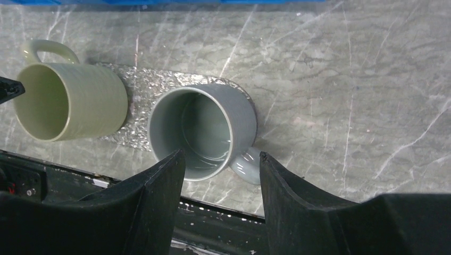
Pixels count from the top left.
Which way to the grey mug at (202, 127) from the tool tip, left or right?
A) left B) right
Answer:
A
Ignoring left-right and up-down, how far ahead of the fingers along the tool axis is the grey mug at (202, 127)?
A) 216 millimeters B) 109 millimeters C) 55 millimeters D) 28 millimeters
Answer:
B
